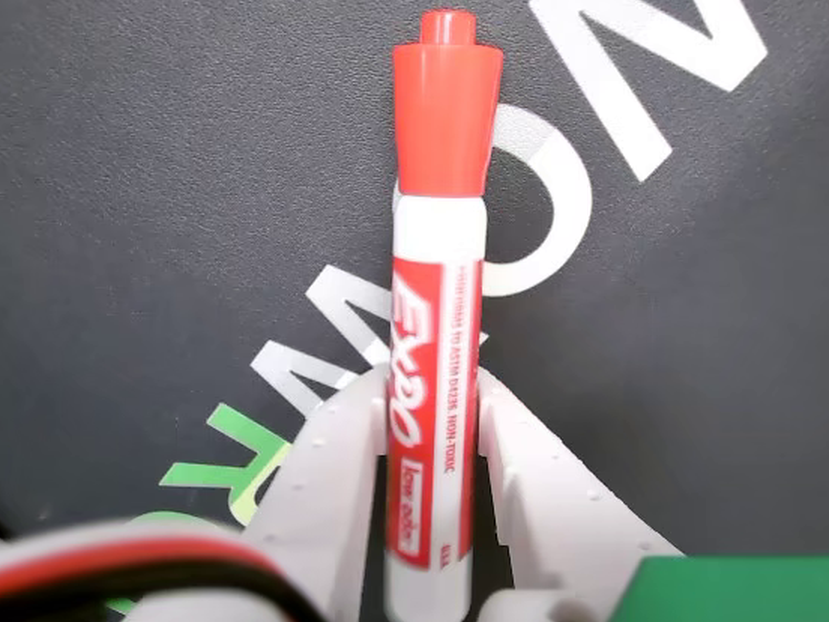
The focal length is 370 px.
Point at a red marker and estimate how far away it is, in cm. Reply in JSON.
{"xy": [446, 75], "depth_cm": 7.0}
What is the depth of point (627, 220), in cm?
9.2
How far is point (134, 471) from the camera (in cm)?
12.5
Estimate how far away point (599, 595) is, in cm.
5.6
